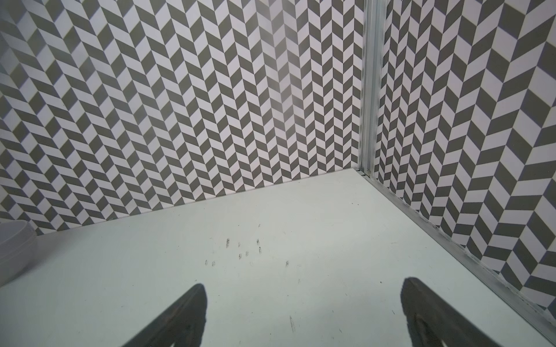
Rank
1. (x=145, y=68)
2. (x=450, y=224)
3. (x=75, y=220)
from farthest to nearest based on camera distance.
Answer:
1. (x=75, y=220)
2. (x=145, y=68)
3. (x=450, y=224)

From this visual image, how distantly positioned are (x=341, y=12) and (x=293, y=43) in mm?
112

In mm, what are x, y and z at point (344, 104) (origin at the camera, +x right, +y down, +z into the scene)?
(166, -159, 480)

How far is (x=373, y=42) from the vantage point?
0.413 meters

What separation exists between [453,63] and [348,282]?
0.331 meters

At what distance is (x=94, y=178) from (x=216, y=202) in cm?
26.8

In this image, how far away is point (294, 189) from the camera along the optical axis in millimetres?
489

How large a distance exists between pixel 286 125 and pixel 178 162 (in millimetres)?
268

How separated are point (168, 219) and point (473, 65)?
58.6 cm

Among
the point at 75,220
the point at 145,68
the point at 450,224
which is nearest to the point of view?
the point at 450,224

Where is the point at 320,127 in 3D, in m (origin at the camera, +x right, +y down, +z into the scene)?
(0.110, -0.107, 0.493)

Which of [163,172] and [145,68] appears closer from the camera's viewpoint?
[145,68]

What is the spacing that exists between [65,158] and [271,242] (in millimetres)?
463

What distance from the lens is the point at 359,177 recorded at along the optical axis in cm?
50.3

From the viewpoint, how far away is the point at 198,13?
14.37 inches

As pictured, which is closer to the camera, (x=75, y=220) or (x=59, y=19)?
(x=59, y=19)

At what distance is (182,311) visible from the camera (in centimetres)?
7.6

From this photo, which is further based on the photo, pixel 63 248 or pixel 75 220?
pixel 75 220

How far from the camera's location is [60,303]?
27.2cm

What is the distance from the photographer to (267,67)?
420mm

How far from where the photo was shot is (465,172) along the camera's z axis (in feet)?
0.953

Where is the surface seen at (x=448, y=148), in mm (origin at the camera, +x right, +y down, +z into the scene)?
(278, -38, 310)

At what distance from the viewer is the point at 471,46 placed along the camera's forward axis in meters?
0.255
